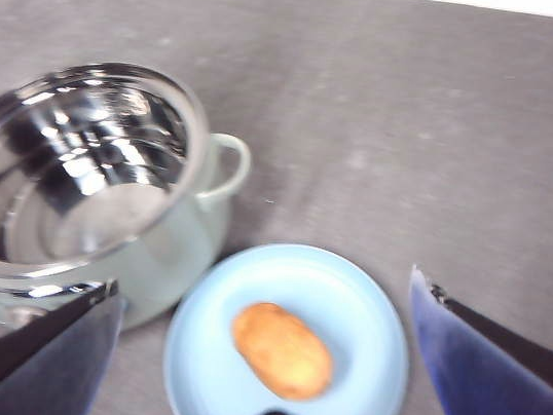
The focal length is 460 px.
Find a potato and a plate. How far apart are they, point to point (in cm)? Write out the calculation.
Potato: pixel (284, 352), depth: about 35.3 cm
Plate: pixel (215, 391), depth: about 39.2 cm
Offset in the image plane: about 7.3 cm
Depth offset = 39.2 - 35.3 = 3.9 cm
Total distance = sqrt(offset in the image plane^2 + depth offset^2) = sqrt(7.3^2 + 3.9^2) = 8.3 cm
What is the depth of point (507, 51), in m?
0.608
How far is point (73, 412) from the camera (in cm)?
10.4
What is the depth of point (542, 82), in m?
0.571
